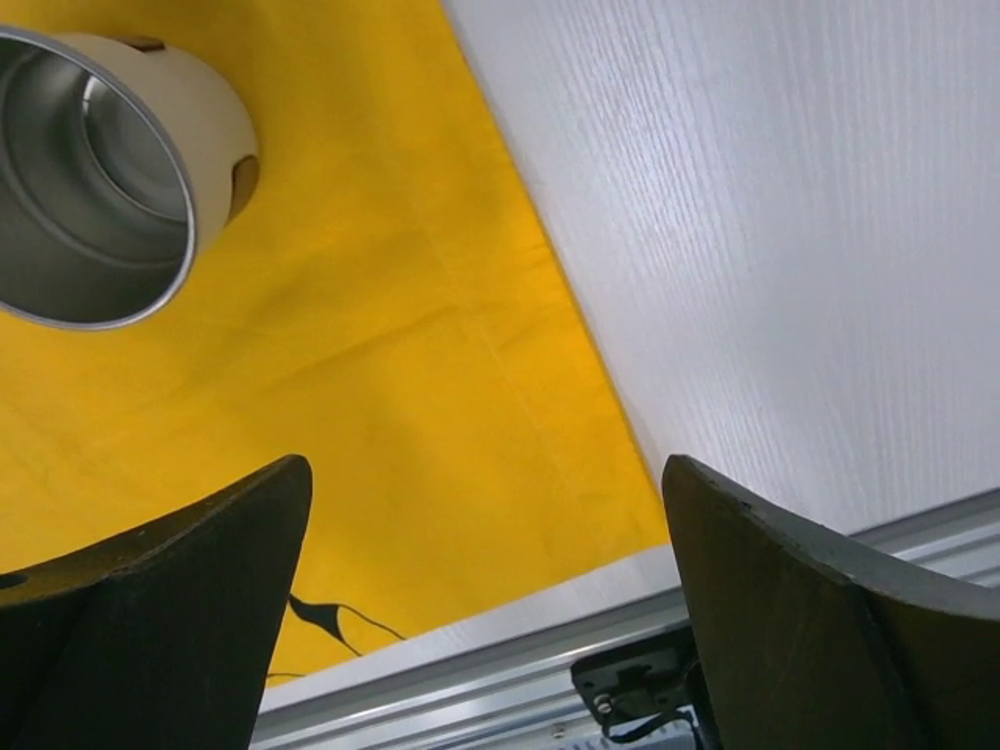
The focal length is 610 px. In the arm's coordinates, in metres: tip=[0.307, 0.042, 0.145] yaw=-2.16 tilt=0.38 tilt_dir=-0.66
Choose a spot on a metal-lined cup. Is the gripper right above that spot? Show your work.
Metal-lined cup: pixel (130, 141)
Going straight down, the gripper lands at: (479, 284)
Offset right in the picture ≈ -0.128 m
Offset up in the picture ≈ 0.057 m
Picture right, in the arm's axes = (cos(yaw), sin(yaw)) = (cos(-2.16), sin(-2.16)) = (-0.556, -0.831)
Picture up, in the arm's axes = (-sin(yaw), cos(yaw)) = (0.831, -0.556)
Move = offset right * picture right + offset up * picture up = -0.128 * (-0.556, -0.831) + 0.057 * (0.831, -0.556) = (0.119, 0.075) m
New position = tip + move = (0.307, 0.042) + (0.119, 0.075) = (0.426, 0.117) m
Length of the move = sqrt(0.119^2 + 0.075^2) = 0.141 m
Lined up (within 0.02 m)? 0.141 >= 0.02, so no
